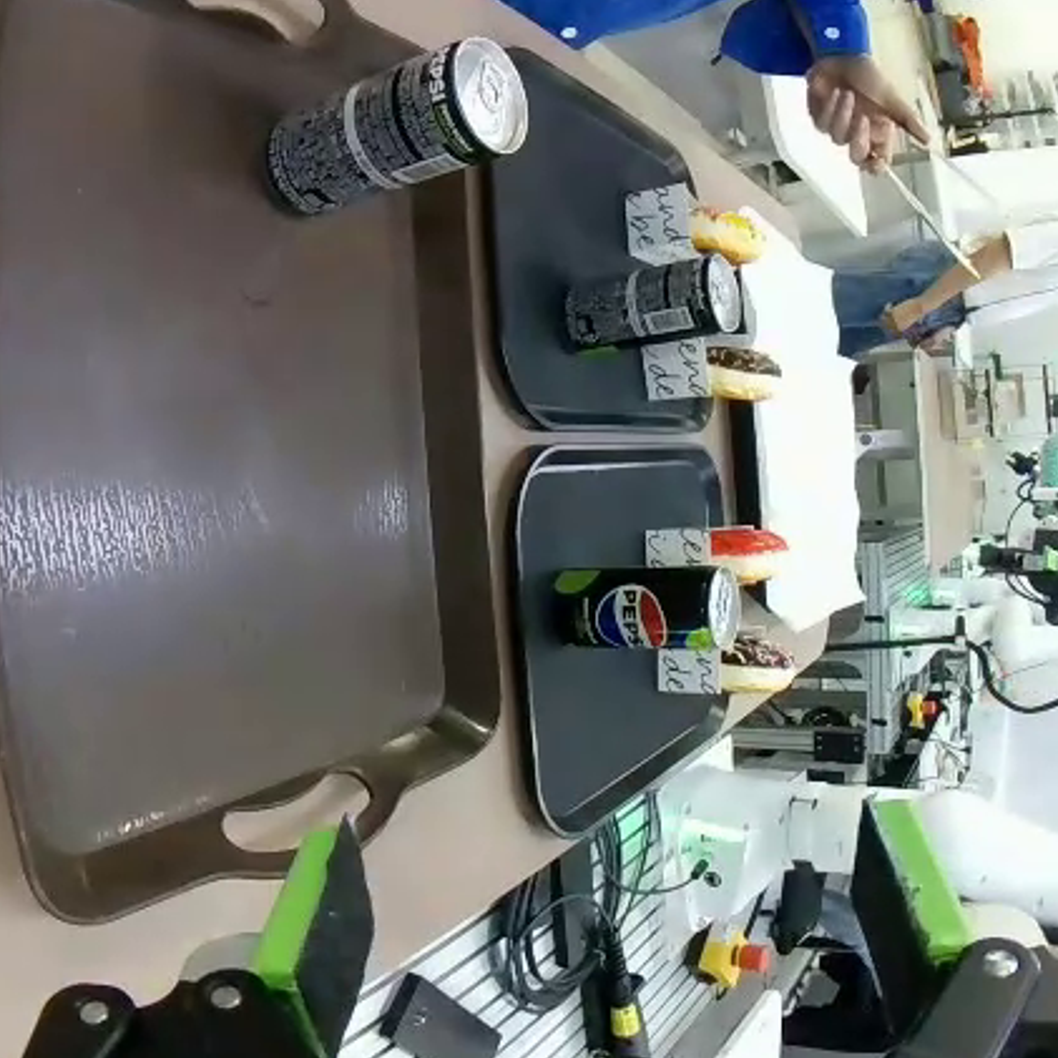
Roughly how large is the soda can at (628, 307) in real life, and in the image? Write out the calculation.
True size ≈ 11.4 cm
Edges: (567, 316), (739, 291)
Apparent size = sqrt((739 - 567)^2 + (316 - 291)^2) = 174 px
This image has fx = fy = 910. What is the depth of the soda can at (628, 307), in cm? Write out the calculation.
Depth = focal length * true size / apparent size = 910 * 11.4 / 174 = 59.6 cm
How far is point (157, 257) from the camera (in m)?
0.34
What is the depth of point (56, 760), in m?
0.29
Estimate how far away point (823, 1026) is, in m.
3.56
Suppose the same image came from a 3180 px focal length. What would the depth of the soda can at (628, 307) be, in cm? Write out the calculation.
Depth = focal length * true size / apparent size = 3180 * 11.4 / 174 = 208.3 cm
